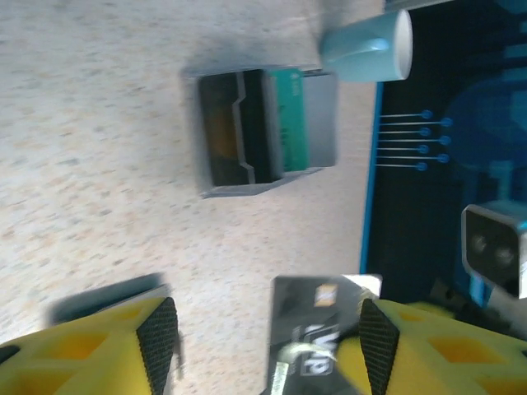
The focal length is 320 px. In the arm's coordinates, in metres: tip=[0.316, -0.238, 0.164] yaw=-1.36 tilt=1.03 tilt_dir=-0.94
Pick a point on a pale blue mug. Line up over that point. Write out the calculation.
Pale blue mug: at (362, 45)
Spot straight below the gripper: (39, 239)
Error right in the image ≈ 0.333 m
Error up in the image ≈ 0.182 m
Image right, in the arm's axes = (cos(yaw), sin(yaw)) = (cos(-1.36), sin(-1.36)) = (0.209, -0.978)
Image up, in the arm's axes = (-sin(yaw), cos(yaw)) = (0.978, 0.209)
Move = error right × image right + error up × image up = 0.333 × (0.209, -0.978) + 0.182 × (0.978, 0.209) = (0.248, -0.288) m
Target = tip + move = (0.316, -0.238) + (0.248, -0.288) = (0.564, -0.526) m
Distance to move = √(0.248² + (-0.288)²) = 0.380 m
Lined up before moving (within 0.02 m)? 0.380 ≥ 0.02, so no
